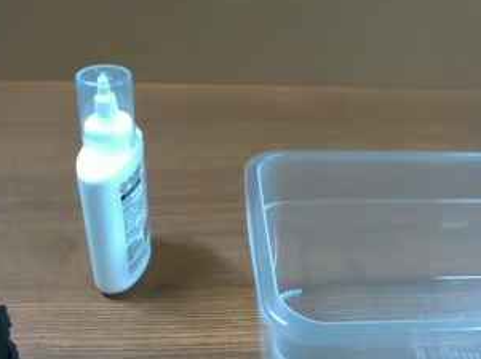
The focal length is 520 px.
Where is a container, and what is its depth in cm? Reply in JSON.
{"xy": [414, 243], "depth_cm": 33.8}
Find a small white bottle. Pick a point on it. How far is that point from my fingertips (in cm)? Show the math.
Where the fingertips would meet: at (260, 334), depth ~ 9.5 cm
Small white bottle: at (109, 163), depth ~ 28.5 cm
Ahead = object depth - fingertip depth = 28.5 - 9.5 = 19.0 cm
Right of the fingertips ~ -8.5 cm
Down from the fingertips ~ -2.7 cm
Straight-line distance = sqrt(ahead**2 + right**2 + down**2) = sqrt(19.0**2 + (-8.5)**2 + (-2.7)**2) = 21.0 cm
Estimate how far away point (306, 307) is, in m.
0.332
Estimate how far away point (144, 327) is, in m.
0.309
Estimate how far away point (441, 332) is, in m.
0.204
